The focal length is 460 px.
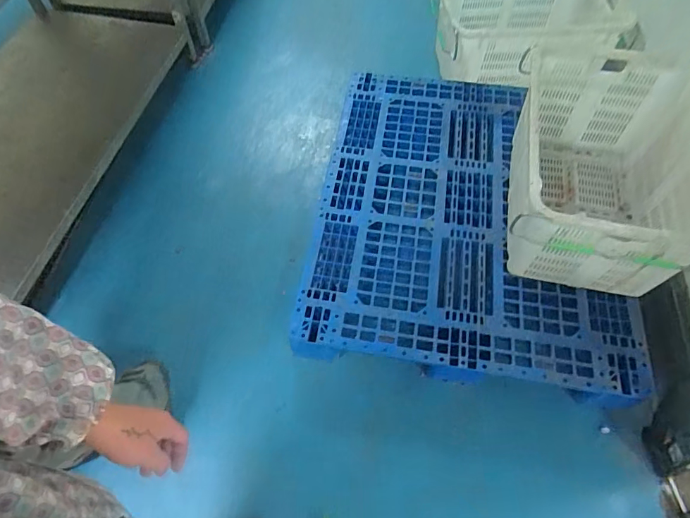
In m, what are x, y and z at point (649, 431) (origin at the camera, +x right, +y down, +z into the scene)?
(0.803, 0.456, 1.234)

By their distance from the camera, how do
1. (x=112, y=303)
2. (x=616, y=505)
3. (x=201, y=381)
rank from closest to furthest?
(x=616, y=505)
(x=201, y=381)
(x=112, y=303)

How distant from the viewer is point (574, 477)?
1.248m

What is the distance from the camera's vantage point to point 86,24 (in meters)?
2.125

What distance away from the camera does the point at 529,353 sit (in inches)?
50.04

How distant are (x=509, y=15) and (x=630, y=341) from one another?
1436 millimetres

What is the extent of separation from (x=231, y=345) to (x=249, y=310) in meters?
0.134

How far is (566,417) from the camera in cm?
128.8

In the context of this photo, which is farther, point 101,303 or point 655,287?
point 101,303

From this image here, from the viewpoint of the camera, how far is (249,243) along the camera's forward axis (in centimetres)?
164.8

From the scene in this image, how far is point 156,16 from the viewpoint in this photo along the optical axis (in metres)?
2.016

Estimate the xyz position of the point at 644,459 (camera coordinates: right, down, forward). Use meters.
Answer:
(0.805, 0.538, 1.256)

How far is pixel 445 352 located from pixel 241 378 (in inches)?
25.16

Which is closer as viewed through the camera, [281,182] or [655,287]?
[655,287]

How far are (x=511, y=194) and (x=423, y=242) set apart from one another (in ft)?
1.040

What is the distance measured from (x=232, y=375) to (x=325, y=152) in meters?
0.920

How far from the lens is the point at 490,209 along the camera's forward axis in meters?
1.494

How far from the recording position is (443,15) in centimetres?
166.1

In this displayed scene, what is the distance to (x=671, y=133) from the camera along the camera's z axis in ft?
4.641

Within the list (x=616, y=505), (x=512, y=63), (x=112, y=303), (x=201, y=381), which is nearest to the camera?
(x=616, y=505)

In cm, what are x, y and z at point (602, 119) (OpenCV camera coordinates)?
(84.8, -45.9, 153.3)

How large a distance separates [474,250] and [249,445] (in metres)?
0.894
